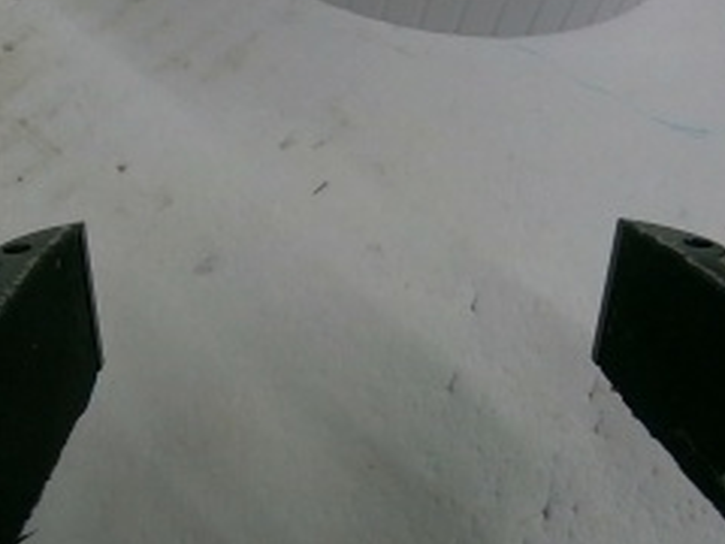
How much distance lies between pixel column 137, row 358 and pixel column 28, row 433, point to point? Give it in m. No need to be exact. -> about 0.04 m
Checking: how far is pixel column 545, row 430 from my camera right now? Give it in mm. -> about 126 mm
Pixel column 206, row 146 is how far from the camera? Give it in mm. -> about 148 mm
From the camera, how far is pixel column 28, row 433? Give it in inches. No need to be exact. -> about 3 in
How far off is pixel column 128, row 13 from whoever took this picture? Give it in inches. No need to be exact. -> about 7 in
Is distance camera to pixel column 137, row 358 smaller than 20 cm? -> yes
